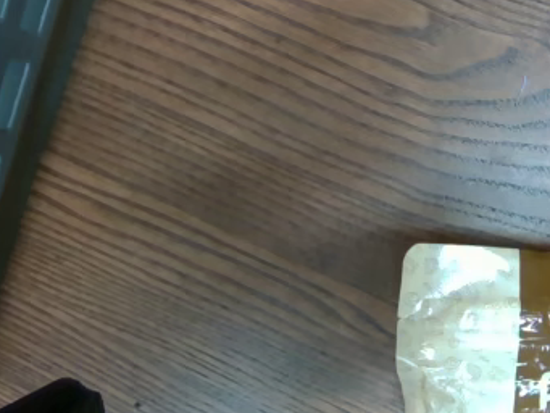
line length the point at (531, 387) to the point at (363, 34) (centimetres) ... 15.7
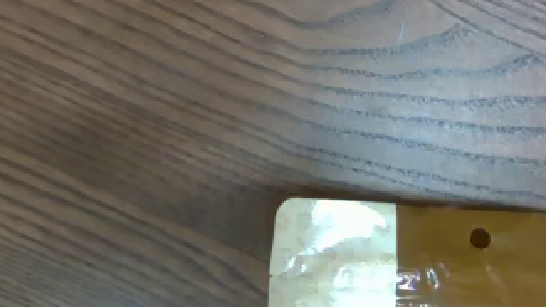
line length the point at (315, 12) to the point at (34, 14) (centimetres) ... 11.9
